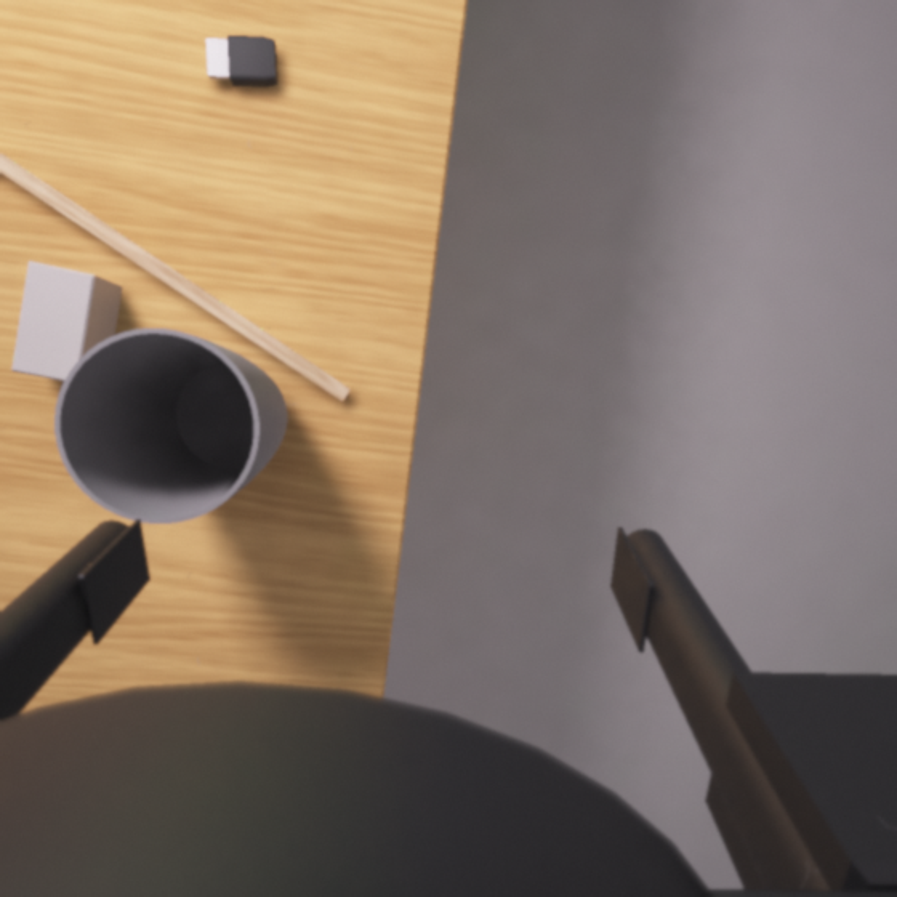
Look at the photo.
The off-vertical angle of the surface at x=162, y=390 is 5 deg.
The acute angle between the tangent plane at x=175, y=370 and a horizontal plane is 85 deg.
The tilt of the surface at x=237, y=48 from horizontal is 0 deg.
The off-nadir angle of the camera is 8 deg.
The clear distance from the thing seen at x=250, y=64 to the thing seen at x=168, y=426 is 0.16 m.
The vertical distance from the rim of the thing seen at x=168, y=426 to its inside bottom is 0.13 m.
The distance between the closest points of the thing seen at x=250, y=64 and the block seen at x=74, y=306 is 0.13 m.
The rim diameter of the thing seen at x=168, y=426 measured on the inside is 0.08 m.
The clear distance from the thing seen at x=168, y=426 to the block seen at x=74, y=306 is 0.04 m.
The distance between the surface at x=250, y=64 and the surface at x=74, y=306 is 0.17 m.
